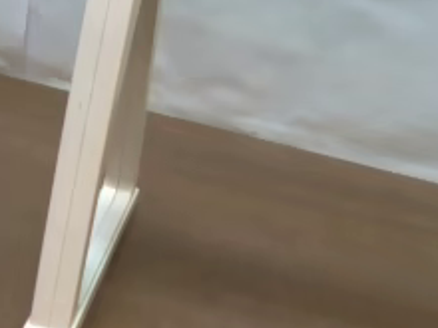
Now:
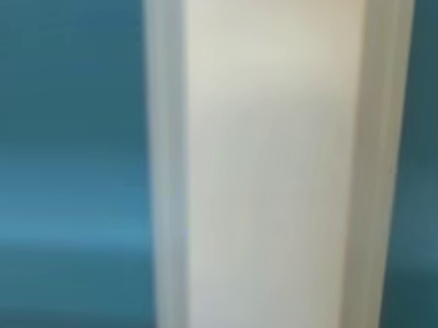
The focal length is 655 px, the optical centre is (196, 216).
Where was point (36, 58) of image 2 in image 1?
out of view
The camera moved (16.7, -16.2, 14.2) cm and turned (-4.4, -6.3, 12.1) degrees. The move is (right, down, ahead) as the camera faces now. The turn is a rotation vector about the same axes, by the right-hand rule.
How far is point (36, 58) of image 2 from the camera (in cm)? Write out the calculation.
Same point in image 1: out of view, so can't triangulate
Depth ≈ 9.5 cm
